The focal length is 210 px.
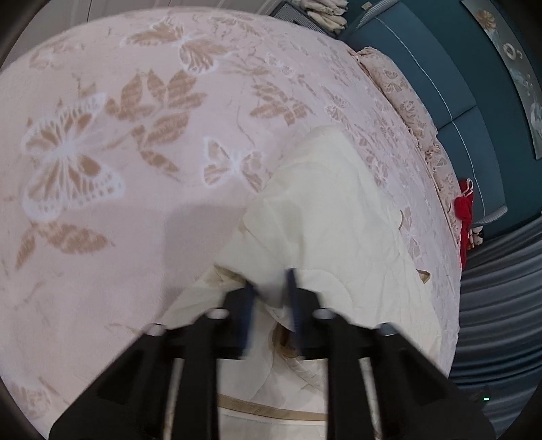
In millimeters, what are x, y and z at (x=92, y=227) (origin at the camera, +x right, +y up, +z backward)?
(-117, -5, -100)

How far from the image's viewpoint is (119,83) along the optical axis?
12.5cm

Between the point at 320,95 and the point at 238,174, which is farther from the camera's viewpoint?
the point at 320,95

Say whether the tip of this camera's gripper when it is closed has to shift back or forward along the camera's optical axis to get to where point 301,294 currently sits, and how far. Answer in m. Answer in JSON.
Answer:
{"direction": "back", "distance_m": 0.039}

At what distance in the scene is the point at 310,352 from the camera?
6.4 centimetres

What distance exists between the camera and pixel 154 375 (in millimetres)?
44

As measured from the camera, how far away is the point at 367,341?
0.065 m

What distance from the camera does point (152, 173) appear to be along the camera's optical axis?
13.4 centimetres

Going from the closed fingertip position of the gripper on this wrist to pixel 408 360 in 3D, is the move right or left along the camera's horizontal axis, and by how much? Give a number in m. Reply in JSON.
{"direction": "right", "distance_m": 0.049}

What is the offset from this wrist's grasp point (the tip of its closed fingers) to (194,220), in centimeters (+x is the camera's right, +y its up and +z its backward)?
(-5.5, 3.5, -1.6)

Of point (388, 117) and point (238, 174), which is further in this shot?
point (388, 117)

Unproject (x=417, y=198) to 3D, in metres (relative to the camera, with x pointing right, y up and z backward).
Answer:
(0.458, 0.067, -0.531)

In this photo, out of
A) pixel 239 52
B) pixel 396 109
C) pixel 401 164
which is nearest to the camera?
pixel 239 52

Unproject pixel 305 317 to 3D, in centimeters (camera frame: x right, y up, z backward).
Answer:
(1.4, -4.0, -7.7)

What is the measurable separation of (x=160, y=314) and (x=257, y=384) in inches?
3.59

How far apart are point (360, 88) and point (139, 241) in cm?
76.5

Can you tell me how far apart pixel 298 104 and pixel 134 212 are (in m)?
0.266

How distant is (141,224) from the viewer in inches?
4.81

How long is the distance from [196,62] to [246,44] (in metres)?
0.138

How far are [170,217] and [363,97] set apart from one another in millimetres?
664

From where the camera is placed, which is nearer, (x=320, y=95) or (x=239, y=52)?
(x=239, y=52)

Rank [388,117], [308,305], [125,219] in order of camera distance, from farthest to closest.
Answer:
1. [388,117]
2. [125,219]
3. [308,305]

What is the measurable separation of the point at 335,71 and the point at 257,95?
0.411 meters

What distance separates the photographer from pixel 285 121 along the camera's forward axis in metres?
0.242

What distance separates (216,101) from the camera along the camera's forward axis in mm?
187

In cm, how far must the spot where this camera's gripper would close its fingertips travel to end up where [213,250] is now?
4.7

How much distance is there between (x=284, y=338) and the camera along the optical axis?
142 mm
